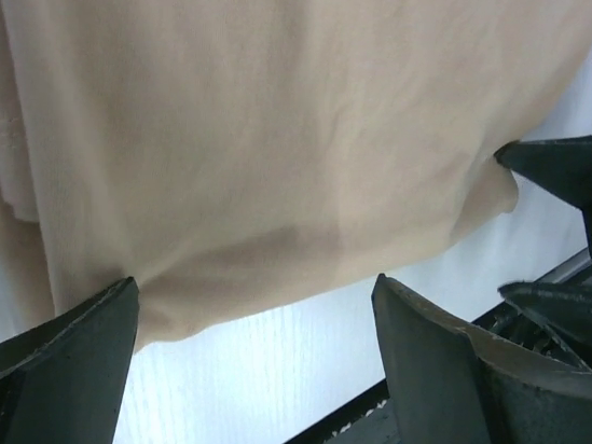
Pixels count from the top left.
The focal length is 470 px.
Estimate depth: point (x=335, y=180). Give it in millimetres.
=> ~186 millimetres
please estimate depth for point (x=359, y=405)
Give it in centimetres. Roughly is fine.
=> ~30 centimetres
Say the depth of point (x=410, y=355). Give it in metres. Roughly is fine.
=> ~0.12 metres
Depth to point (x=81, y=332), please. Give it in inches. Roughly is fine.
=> ~4 inches
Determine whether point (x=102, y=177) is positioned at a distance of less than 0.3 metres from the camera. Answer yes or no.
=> Yes
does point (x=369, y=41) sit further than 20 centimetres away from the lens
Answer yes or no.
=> No
